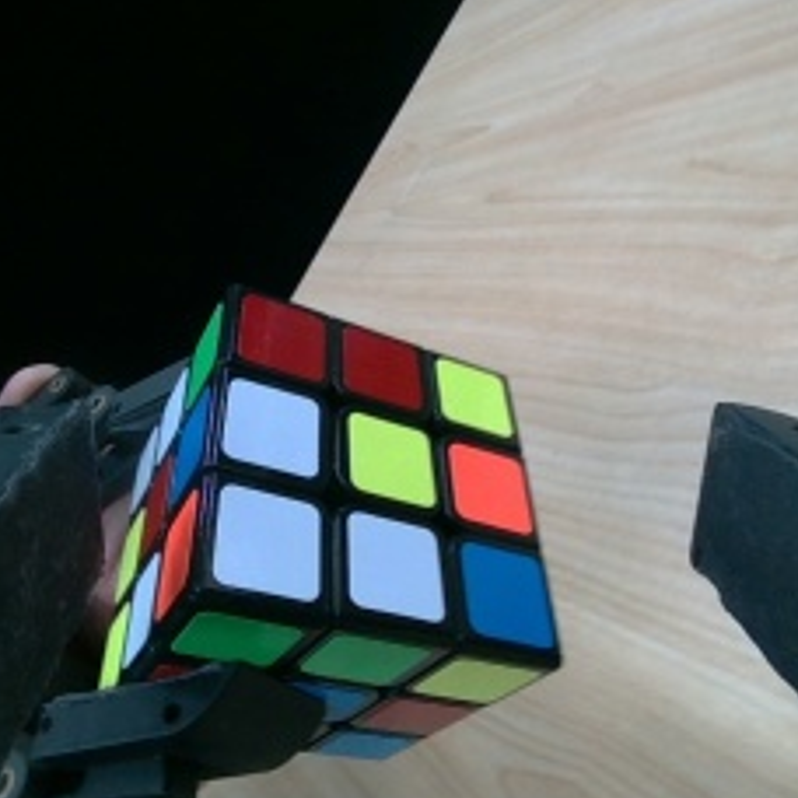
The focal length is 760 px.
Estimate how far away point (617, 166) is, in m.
0.323
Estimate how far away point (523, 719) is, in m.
0.225
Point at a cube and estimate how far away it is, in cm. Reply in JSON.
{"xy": [334, 558], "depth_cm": 10.2}
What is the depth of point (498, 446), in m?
0.128
